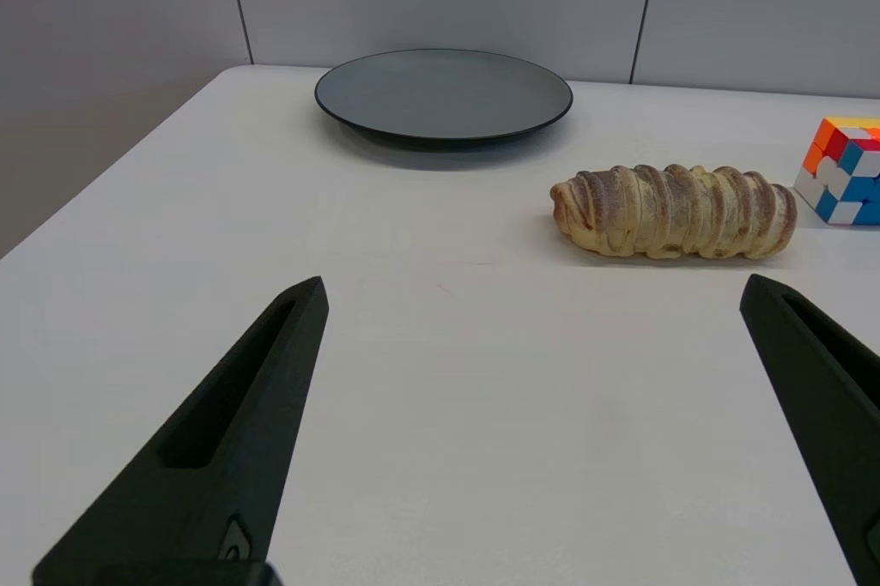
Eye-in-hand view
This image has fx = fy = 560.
The depth of the bread is 32.3 centimeters.
The estimated length of the bread is 14.5 centimeters.
The physical width of the bread comes out to 5.7 centimeters.
